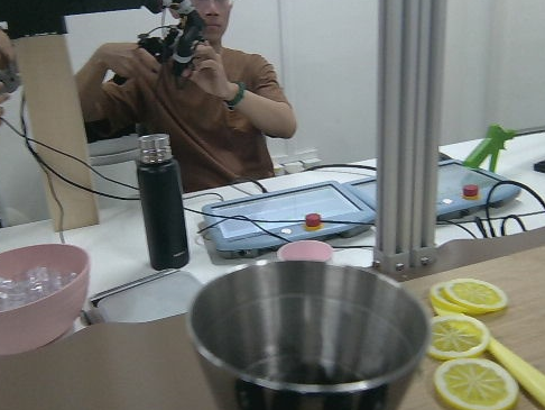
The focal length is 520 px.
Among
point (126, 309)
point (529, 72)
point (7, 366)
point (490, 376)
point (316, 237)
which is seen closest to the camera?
point (490, 376)

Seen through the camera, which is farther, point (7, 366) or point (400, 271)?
point (400, 271)

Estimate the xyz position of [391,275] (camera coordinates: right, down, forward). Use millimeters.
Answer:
(133, 79, 588)

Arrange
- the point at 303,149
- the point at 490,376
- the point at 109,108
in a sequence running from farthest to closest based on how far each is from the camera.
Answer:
the point at 303,149
the point at 109,108
the point at 490,376

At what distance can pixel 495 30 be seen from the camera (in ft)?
7.826

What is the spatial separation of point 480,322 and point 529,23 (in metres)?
2.177

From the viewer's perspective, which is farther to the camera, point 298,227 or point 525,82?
point 525,82

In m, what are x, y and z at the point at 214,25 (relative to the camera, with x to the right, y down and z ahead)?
(-0.166, -0.516, 1.483)

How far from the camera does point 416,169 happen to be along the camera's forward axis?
564 mm

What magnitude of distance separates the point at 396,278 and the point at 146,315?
0.327m

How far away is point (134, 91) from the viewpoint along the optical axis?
4.877 ft

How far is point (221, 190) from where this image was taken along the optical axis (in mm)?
1241

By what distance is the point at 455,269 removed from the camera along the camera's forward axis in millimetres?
574

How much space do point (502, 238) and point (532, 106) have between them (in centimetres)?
191.7

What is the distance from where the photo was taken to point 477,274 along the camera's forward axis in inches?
22.04

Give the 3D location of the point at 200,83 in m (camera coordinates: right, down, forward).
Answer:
(-0.176, -0.295, 1.258)

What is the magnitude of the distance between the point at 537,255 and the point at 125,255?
0.670 metres

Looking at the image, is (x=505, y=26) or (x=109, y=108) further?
(x=505, y=26)

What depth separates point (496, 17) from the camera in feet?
7.752

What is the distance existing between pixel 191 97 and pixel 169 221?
74.6 centimetres

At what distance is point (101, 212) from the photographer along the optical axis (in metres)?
1.166

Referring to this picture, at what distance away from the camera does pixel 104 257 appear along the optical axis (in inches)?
37.20

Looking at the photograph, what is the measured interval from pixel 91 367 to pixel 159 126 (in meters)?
1.134
